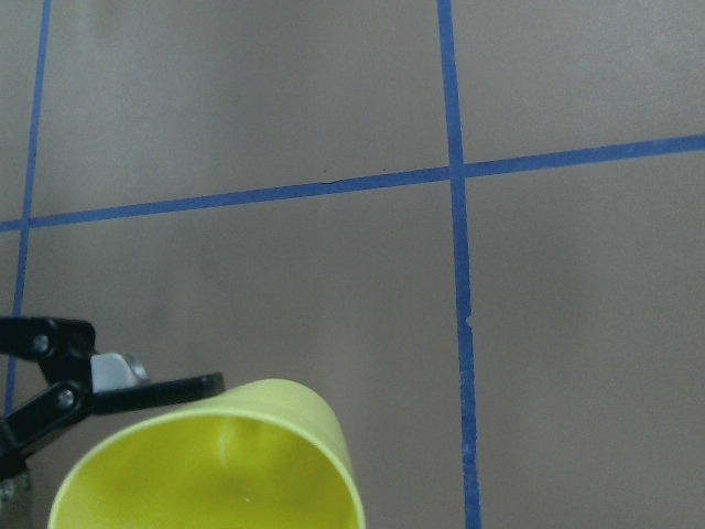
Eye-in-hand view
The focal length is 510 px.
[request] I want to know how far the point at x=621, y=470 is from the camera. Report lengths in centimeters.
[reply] About 29.7 cm.
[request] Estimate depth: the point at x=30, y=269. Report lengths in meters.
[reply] About 0.458 m.
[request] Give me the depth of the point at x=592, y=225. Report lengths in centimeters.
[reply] About 32.3 cm.
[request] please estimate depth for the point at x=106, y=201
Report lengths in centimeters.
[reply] About 44.4 cm.
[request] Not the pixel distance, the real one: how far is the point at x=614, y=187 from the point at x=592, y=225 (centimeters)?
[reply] About 2.7 cm.
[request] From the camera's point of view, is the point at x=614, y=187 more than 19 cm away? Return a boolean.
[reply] True
